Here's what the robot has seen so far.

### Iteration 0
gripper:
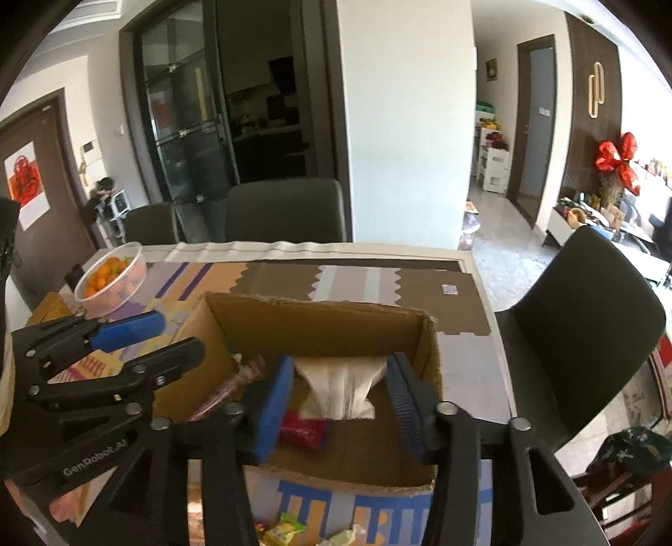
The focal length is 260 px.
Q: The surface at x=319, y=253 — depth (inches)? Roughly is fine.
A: Depth: 22 inches.

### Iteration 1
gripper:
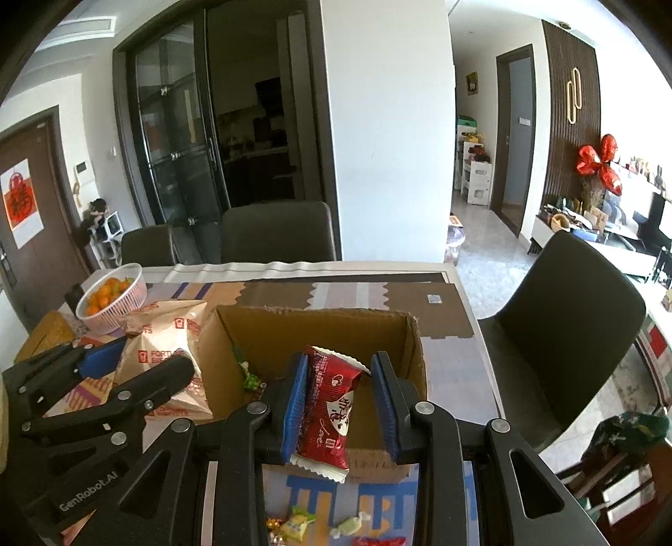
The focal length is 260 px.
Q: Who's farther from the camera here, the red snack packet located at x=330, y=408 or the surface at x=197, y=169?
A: Farther: the surface at x=197, y=169
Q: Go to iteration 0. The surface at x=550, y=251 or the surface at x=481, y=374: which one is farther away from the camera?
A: The surface at x=550, y=251 is further.
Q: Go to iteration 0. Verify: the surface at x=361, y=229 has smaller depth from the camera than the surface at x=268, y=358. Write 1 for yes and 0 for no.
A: 0
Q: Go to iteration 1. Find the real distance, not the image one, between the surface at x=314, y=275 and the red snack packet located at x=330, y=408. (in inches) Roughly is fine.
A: About 20 inches.
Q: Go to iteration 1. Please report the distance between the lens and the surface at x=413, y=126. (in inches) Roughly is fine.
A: 39 inches or so.
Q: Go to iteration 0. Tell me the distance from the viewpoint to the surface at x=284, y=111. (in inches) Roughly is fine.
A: Its depth is about 109 inches.
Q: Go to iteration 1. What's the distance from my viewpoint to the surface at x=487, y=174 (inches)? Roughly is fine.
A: Around 106 inches.
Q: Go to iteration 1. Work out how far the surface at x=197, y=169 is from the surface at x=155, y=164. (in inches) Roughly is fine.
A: Roughly 16 inches in a straight line.
